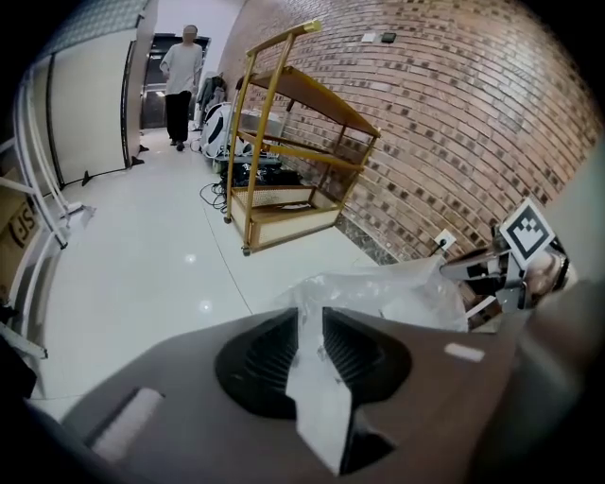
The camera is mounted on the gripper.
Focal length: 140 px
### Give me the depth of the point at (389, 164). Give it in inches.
27.2 in

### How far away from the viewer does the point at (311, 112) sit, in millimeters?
923 mm

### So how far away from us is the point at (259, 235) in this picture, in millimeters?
570 mm

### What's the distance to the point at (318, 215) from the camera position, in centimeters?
77.7 cm

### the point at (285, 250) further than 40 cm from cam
yes

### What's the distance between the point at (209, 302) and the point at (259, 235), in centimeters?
31.2 cm

